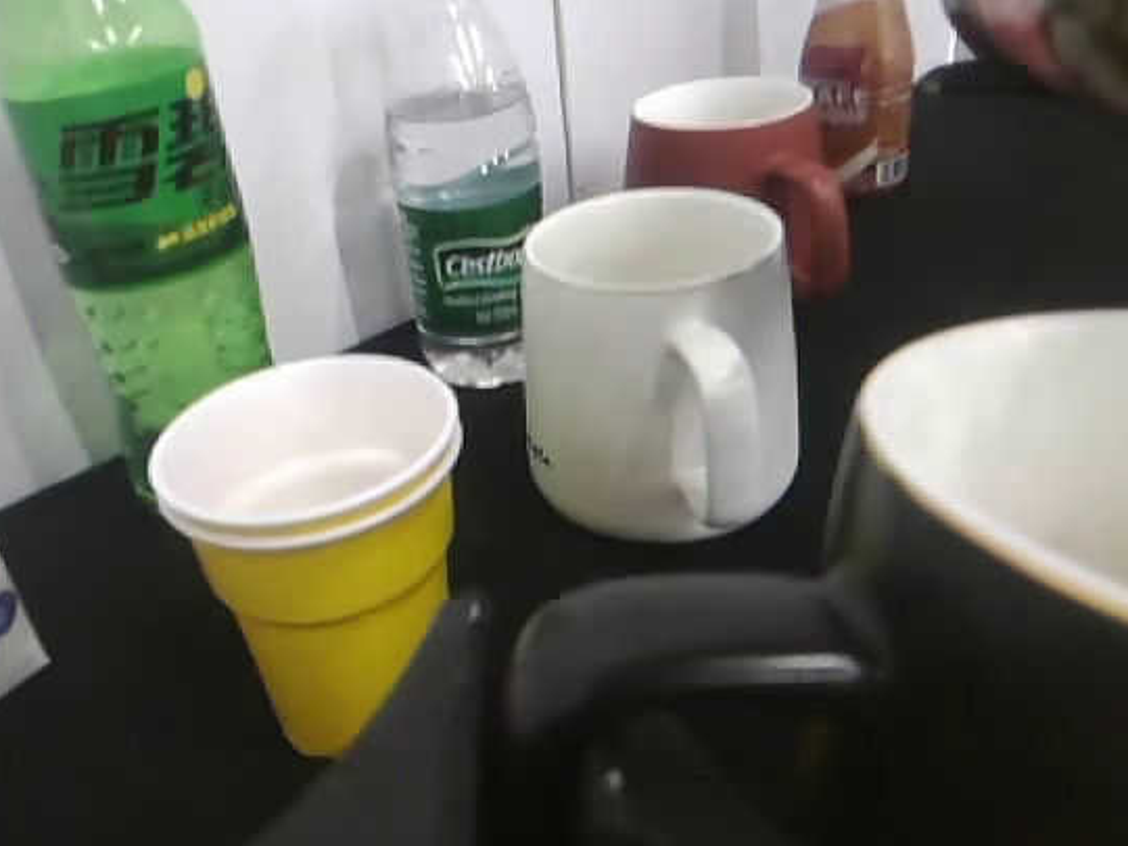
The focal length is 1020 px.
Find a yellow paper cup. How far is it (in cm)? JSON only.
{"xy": [316, 537], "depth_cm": 20.1}
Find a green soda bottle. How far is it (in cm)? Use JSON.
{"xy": [128, 182], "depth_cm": 27.5}
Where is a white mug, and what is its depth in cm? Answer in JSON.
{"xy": [661, 360], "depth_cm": 27.4}
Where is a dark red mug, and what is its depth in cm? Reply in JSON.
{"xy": [744, 151], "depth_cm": 38.8}
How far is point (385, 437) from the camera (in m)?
0.240
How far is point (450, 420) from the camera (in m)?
0.222
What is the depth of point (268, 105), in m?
0.380
